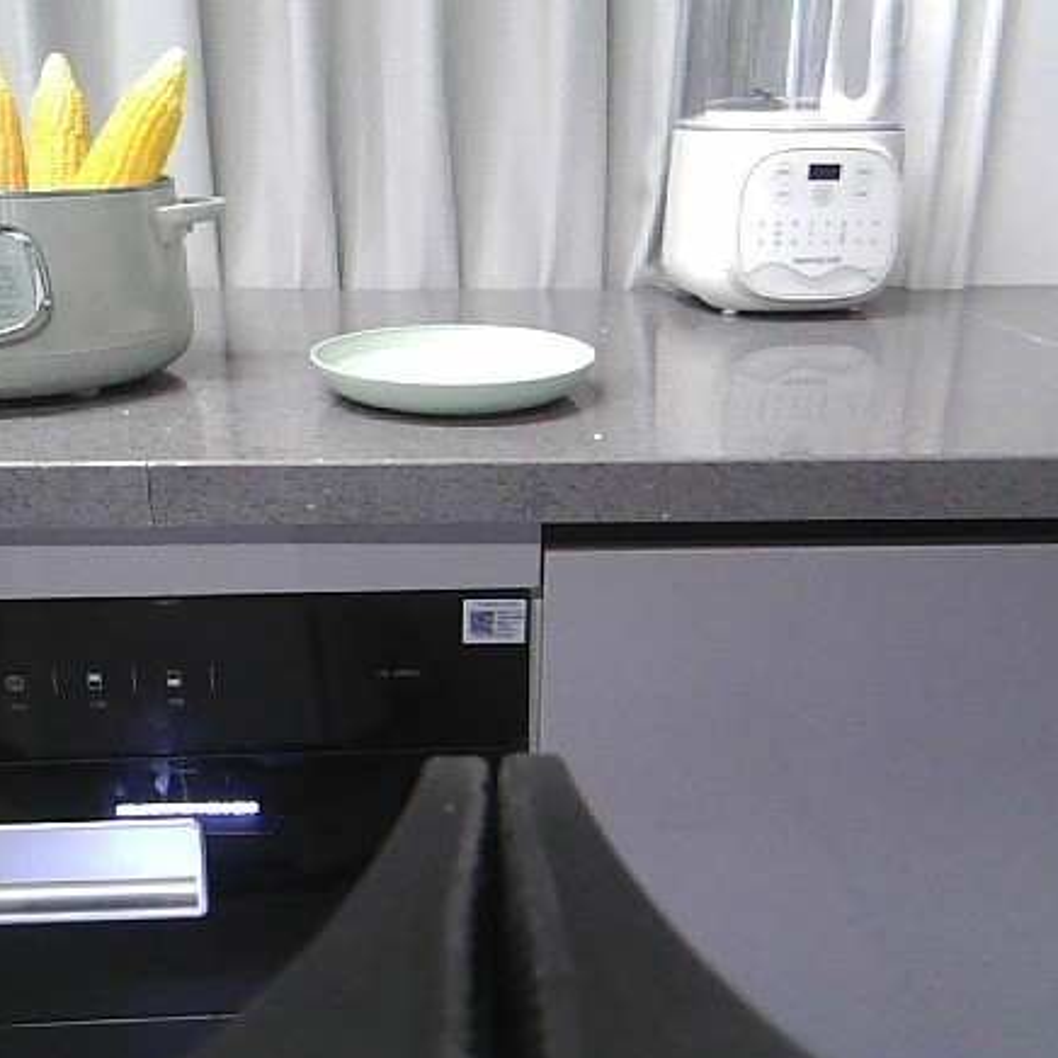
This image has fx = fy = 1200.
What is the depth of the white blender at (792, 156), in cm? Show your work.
True size ≈ 20.6 cm
Endpoints: (670, 156), (901, 156)
Size in pixels = 901 - 670 = 231 px
Distance from the camera = focal length · true size / size in pixels = 1200 · 20.6 / 231 = 107.0 cm
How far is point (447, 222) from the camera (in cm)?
128.2
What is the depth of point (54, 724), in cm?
75.3
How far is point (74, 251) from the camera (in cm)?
75.7
